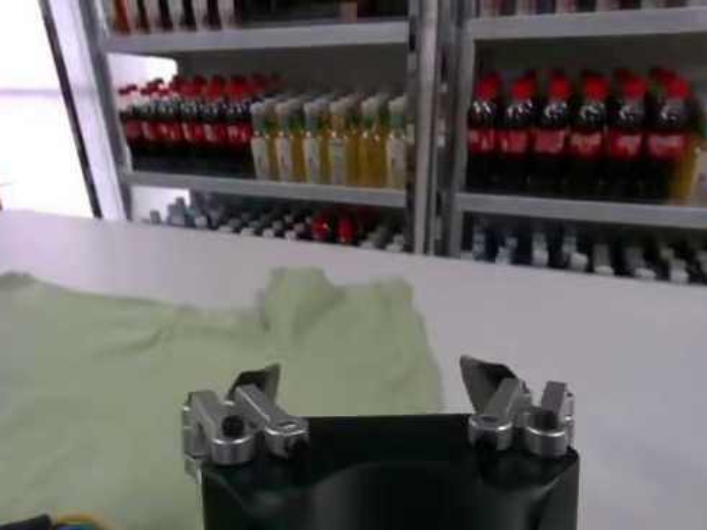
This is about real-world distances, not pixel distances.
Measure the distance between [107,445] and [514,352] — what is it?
1.070 feet

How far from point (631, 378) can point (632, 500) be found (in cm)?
12.1

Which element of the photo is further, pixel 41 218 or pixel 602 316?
pixel 41 218

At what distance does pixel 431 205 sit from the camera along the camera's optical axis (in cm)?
104.9

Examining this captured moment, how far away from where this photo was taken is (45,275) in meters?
0.598

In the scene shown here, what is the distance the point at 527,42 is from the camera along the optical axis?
119.3 cm

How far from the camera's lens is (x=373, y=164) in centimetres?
114.8

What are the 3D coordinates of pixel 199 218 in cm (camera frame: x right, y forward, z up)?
(-44.7, 138.7, 13.6)

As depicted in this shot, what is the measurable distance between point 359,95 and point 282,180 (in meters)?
0.290

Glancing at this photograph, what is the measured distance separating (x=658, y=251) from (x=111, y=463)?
119.4 centimetres

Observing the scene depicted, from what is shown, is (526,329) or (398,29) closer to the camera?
(526,329)

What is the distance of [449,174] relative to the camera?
3.515ft

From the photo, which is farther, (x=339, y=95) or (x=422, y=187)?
(x=339, y=95)

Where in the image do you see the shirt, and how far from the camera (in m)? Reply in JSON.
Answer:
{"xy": [143, 375], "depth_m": 0.400}

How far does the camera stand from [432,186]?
103.4 centimetres

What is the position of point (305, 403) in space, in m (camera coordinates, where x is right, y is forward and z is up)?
(-0.036, 0.358, -0.105)

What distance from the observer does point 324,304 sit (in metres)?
0.483

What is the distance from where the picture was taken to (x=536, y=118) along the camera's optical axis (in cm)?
100.4
